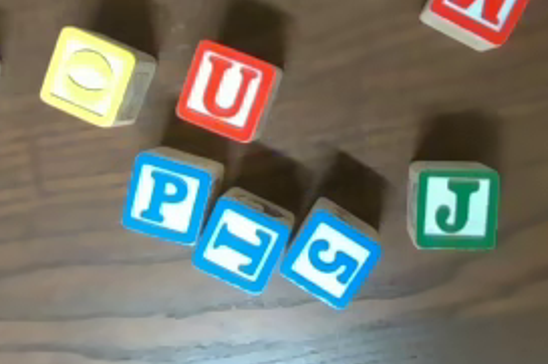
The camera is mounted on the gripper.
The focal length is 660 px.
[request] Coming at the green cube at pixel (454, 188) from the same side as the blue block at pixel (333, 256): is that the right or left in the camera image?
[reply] left
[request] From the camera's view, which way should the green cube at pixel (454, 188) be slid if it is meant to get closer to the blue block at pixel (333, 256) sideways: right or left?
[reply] left
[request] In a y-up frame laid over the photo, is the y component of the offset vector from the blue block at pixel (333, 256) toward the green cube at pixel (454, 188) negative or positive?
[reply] positive
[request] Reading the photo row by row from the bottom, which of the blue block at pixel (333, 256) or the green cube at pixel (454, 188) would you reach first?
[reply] the blue block
